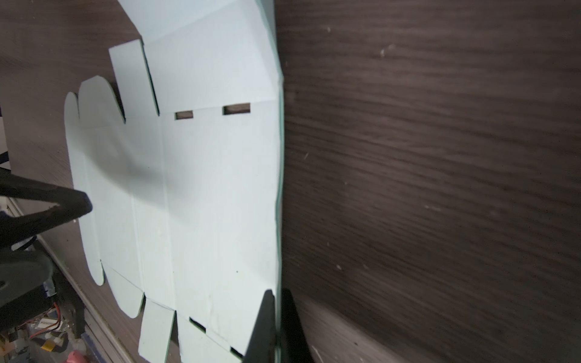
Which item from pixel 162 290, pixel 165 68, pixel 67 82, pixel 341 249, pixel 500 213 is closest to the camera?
pixel 500 213

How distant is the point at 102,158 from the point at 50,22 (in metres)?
0.164

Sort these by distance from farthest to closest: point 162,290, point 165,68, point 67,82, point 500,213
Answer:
1. point 67,82
2. point 162,290
3. point 165,68
4. point 500,213

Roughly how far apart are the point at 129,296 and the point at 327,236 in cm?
21.2

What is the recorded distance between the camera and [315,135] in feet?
0.299

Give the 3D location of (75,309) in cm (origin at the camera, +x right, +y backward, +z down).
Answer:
(-28.9, -29.0, 17.0)

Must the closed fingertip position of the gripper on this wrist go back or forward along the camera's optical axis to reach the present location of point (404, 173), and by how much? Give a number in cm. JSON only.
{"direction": "back", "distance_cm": 1.7}

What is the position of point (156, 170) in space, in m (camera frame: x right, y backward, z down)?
(-0.082, -0.138, -0.009)

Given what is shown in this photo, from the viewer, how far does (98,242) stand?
21.8 centimetres

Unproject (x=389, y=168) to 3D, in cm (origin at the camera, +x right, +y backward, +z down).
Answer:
(4.4, -7.9, -0.5)

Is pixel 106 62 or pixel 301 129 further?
pixel 106 62

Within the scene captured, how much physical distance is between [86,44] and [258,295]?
9.59 inches

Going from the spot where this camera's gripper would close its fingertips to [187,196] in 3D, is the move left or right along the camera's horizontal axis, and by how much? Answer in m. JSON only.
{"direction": "left", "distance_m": 0.055}

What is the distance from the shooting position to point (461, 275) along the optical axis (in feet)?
0.240

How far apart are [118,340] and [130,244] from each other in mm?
168

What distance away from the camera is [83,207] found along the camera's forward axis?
130mm

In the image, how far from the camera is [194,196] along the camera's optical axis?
122 millimetres

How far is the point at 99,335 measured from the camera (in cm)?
27.8

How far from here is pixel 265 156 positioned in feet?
0.325

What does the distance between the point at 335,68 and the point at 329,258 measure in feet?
0.260

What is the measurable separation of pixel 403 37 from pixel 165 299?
0.209 m

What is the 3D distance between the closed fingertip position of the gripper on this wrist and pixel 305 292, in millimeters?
20

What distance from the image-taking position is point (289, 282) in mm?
110

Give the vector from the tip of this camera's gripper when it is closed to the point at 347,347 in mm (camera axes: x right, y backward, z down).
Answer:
(35, -5, 25)

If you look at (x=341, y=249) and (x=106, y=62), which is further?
(x=106, y=62)

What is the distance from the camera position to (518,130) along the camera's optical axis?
0.201 feet
